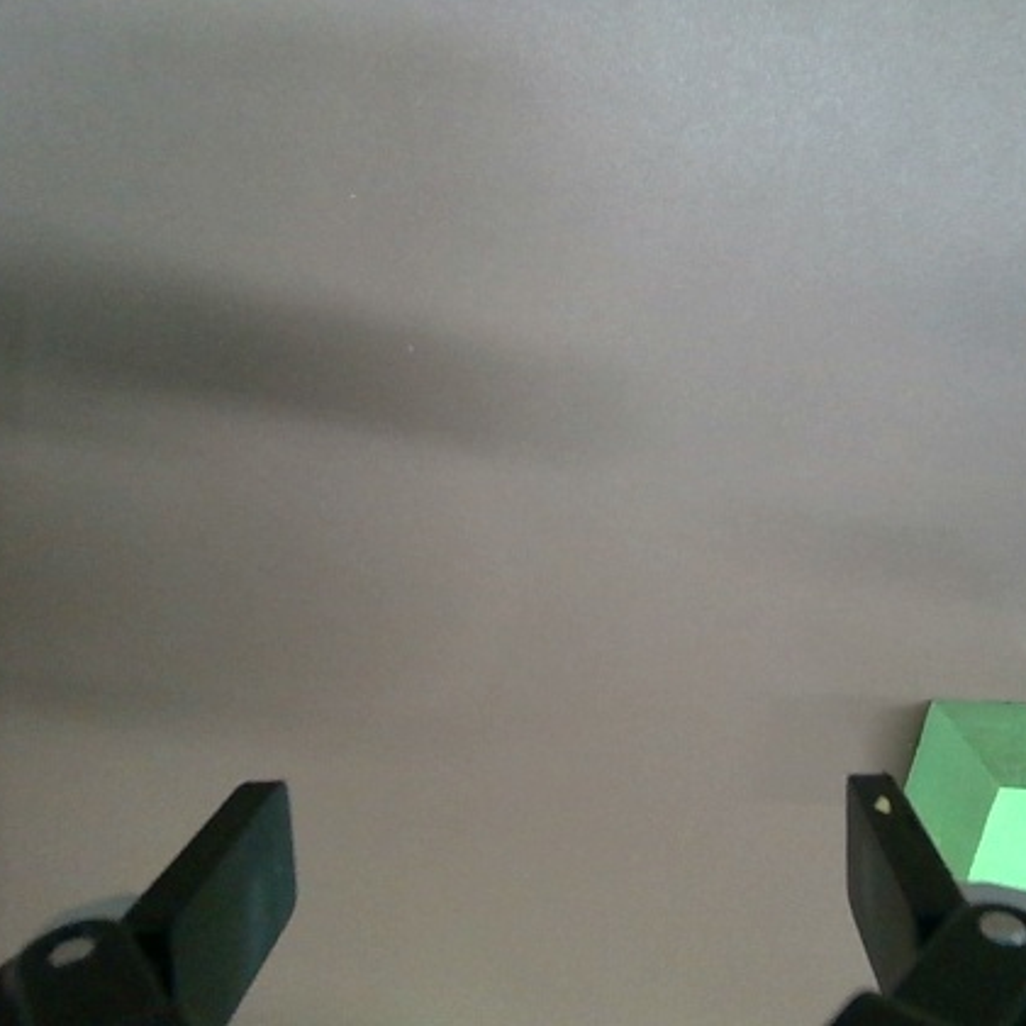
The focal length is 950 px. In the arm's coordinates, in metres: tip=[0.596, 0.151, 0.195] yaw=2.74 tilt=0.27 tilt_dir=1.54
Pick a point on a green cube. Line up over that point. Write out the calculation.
Green cube: pixel (1015, 800)
Going straight down, the gripper lands at: (542, 413)
Offset right in the image ≈ 0.178 m
Offset up in the image ≈ -0.153 m
Image right, in the arm's axes = (cos(yaw), sin(yaw)) = (cos(2.74), sin(2.74)) = (-0.920, 0.391)
Image up, in the arm's axes = (-sin(yaw), cos(yaw)) = (-0.391, -0.920)
Move = offset right × image right + offset up × image up = 0.178 × (-0.920, 0.391) + (-0.153) × (-0.391, -0.920) = (-0.104, 0.210) m
Target = tip + move = (0.596, 0.151) + (-0.104, 0.210) = (0.492, 0.361) m
Length of the move = √((-0.104)² + 0.210²) = 0.234 m
Already lined up (within 0.02 m)? 0.234 ≥ 0.02, so no
